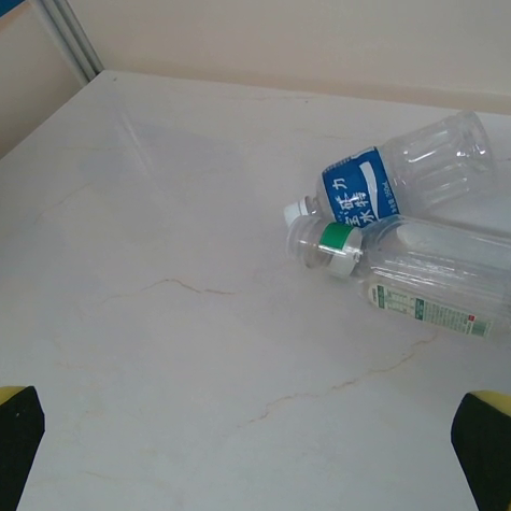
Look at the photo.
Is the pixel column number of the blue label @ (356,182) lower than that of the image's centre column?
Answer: no
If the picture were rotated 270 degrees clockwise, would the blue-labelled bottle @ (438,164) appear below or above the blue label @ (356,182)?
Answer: above
